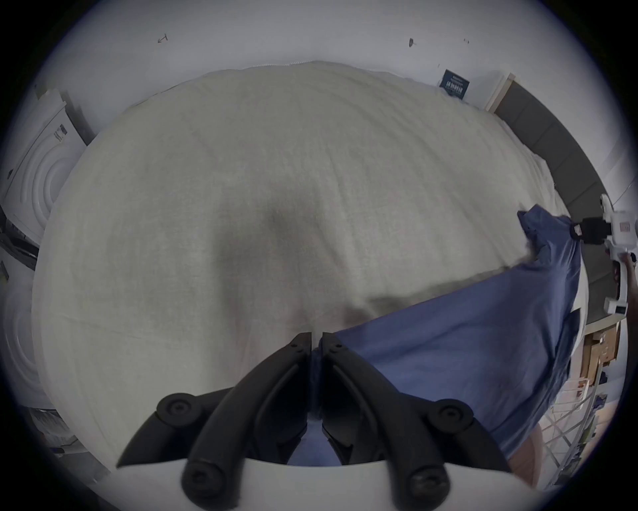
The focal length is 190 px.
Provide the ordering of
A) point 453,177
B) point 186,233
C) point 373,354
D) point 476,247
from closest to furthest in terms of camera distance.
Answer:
point 373,354 < point 186,233 < point 476,247 < point 453,177

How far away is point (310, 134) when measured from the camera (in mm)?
221

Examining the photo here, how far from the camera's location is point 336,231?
0.17 meters

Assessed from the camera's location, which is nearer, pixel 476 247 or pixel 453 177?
pixel 476 247

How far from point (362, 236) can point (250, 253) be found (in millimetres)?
102

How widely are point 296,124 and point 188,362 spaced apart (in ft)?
1.02

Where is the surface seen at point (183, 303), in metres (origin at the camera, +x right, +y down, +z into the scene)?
(-0.120, 0.042, 0.135)

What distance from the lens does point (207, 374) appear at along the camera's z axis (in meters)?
0.12

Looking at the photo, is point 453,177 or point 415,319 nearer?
point 415,319

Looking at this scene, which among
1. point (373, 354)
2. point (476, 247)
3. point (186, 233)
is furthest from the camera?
point (476, 247)

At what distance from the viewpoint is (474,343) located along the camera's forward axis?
0.445ft

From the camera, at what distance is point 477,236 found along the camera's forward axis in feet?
0.61

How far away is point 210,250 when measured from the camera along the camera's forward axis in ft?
0.51

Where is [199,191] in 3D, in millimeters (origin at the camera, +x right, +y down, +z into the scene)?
(-134, -72, 176)

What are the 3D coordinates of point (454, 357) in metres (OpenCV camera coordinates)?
(0.126, 0.095, 0.130)

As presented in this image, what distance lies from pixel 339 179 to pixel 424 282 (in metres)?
0.14

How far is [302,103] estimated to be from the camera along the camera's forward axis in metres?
0.26

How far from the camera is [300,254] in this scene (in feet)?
0.52

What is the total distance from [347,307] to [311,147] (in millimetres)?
190

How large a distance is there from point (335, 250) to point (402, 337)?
93 millimetres

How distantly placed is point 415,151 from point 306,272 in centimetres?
24.3

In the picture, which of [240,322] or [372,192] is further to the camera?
[372,192]

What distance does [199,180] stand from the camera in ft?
0.59
